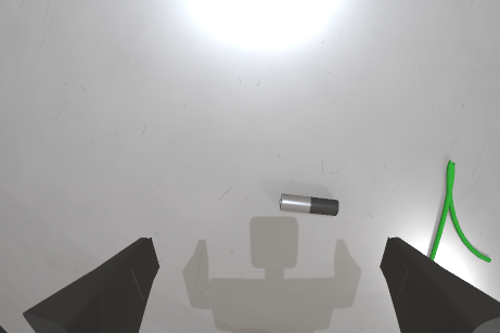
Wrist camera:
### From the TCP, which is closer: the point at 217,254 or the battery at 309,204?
The battery at 309,204

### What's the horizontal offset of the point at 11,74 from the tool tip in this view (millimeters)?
272mm to the left

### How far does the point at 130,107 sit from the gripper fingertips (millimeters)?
175mm

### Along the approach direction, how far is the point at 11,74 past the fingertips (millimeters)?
119mm

